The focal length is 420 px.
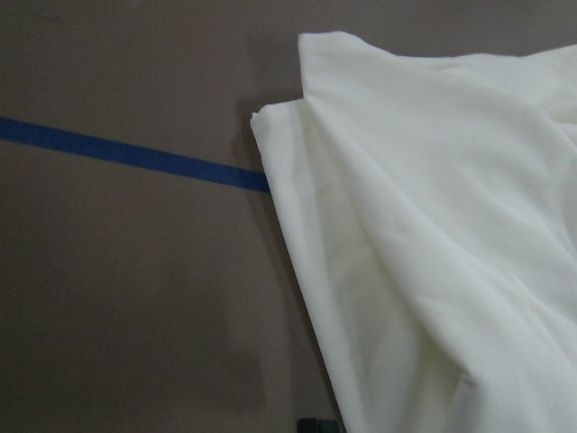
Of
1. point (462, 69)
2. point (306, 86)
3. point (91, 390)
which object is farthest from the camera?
point (462, 69)

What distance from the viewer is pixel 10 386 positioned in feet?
0.508

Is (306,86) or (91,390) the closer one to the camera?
(91,390)

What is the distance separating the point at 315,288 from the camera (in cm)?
19.5

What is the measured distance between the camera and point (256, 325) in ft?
0.612

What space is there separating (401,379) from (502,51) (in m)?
0.220

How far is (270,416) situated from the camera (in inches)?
7.07

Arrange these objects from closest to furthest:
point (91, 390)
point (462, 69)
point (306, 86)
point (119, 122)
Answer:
point (91, 390) → point (119, 122) → point (306, 86) → point (462, 69)

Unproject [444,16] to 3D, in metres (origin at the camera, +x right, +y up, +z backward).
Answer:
(0.099, 0.129, -0.267)

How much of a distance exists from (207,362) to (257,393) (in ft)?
0.084

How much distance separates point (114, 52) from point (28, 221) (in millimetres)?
87

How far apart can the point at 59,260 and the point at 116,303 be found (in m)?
0.029

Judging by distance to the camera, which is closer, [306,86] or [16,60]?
[16,60]

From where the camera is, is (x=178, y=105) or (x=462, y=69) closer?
(x=178, y=105)

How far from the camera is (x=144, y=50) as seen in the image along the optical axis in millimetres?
201

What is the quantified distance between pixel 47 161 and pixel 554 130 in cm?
28.5

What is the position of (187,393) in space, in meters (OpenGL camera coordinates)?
(-0.042, -0.072, -0.172)

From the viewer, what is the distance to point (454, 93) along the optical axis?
0.246 m

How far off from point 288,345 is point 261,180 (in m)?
0.078

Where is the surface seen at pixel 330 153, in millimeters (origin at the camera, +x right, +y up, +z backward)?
(21, 32, -209)

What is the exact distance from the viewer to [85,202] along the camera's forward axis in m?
0.177

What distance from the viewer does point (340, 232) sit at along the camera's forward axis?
0.667 ft

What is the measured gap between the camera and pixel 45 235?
17.0cm
